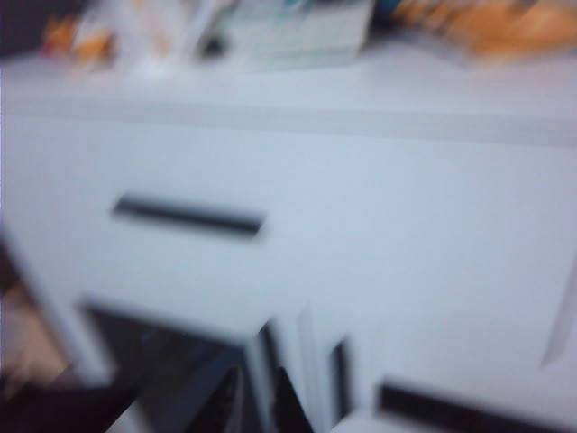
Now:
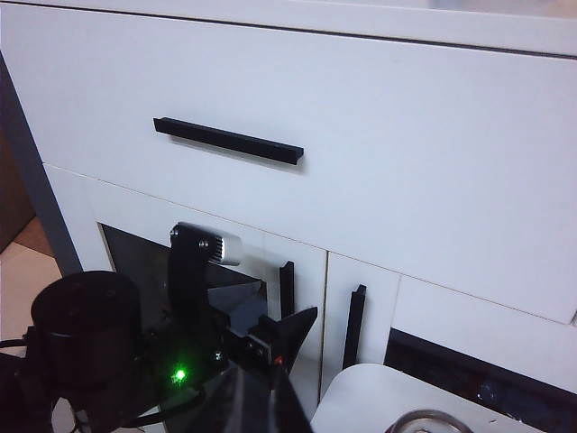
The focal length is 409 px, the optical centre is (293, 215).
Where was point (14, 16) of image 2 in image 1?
out of view
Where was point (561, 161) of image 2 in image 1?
[518, 207]
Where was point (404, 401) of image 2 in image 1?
out of view
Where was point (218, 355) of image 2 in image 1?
out of view
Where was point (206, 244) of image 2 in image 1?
moved
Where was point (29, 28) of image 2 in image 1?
out of view
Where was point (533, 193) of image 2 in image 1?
[496, 238]
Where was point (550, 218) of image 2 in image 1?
[517, 260]
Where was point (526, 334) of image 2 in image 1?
[513, 370]
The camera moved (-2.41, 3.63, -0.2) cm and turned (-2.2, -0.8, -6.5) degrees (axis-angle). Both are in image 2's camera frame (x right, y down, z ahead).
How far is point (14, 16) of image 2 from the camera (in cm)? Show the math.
Match in image 1: out of view, so can't triangulate
Depth ~ 40.3 cm
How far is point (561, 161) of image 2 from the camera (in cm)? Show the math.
Match in image 1: (518, 207)
Lens distortion: small
With the camera's turn undone = (518, 207) rotated by (2.2, 0.8, 6.5) degrees = (526, 217)
Disparity in y = 217 - 161 = 56 px
Pixels from centre = 217 - 215 = 2 px
Depth = (focal length * move down - pixels from centre * move ahead) / disparity = (409 * 3.63 - 2 * (-0.2)) / 56 = (1484.67 - (-0.4)) / 56 = 1485.07 / 56 = 26.5 cm
